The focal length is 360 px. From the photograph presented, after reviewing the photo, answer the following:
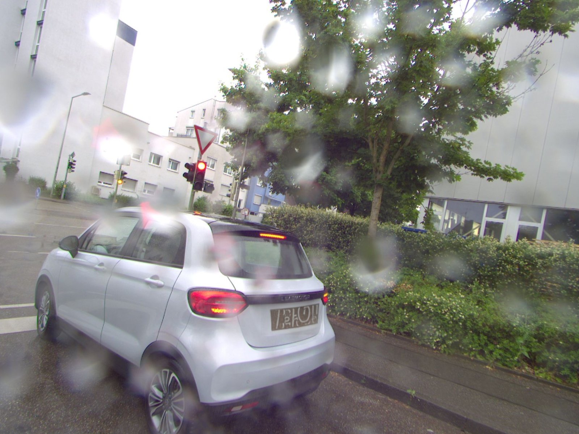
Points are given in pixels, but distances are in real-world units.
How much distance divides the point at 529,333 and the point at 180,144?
41.9 meters

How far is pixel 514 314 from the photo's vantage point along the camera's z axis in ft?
18.7

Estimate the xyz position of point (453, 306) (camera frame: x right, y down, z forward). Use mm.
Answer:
(2526, 1334, 5596)

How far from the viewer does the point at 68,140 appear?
31.1m

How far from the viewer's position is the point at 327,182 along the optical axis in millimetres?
15068

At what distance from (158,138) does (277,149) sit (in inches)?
1023

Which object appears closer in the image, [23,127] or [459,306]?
[459,306]

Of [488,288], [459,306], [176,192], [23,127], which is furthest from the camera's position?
[176,192]

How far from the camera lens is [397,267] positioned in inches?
317

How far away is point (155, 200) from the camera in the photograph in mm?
36060

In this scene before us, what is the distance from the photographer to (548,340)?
494cm

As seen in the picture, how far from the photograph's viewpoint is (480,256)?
22.6ft

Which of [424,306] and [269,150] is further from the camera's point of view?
[269,150]

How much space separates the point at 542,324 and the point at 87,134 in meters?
36.3

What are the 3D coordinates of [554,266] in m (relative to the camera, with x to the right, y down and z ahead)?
(4.34, 0.79, 6.05)

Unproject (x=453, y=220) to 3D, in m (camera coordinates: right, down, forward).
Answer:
(9.17, 0.20, 20.49)

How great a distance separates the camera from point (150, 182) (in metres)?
39.4

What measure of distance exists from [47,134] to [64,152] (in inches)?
75.8

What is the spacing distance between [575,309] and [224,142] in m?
14.0

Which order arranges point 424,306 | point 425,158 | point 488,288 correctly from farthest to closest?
point 425,158 > point 488,288 > point 424,306

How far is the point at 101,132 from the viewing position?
3395 centimetres

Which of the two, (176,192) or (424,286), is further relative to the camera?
(176,192)

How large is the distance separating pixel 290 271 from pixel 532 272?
5054mm
